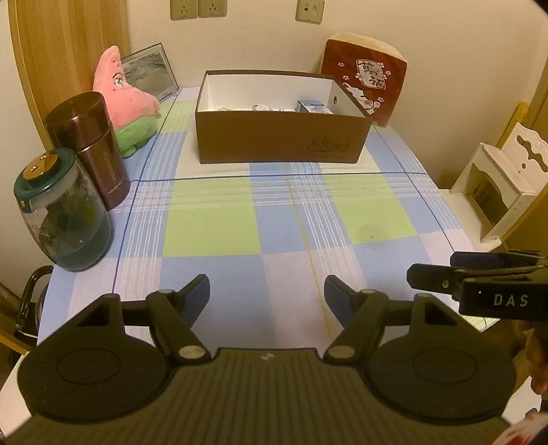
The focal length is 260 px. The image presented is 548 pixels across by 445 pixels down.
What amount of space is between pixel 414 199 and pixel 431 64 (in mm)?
719

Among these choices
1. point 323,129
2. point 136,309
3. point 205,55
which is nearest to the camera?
point 136,309

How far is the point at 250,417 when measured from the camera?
0.129 feet

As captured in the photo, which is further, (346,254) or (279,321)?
(346,254)

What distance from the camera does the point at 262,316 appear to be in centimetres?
30.9

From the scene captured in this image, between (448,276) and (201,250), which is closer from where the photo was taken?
(448,276)

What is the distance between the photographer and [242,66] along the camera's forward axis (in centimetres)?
72.1

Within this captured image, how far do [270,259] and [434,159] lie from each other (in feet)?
4.10

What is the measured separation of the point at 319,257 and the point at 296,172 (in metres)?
0.20

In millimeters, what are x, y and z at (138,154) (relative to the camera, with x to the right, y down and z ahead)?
(-284, -139, 501)

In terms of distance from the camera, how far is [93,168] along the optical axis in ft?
1.07

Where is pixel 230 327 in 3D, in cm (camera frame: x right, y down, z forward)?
(-4.6, 13.7, 29.7)

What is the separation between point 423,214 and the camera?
457mm

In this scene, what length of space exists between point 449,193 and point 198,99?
3.920 feet

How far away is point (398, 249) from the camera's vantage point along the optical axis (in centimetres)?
39.5

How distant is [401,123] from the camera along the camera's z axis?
0.96 m

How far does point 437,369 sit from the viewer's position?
0.147 feet
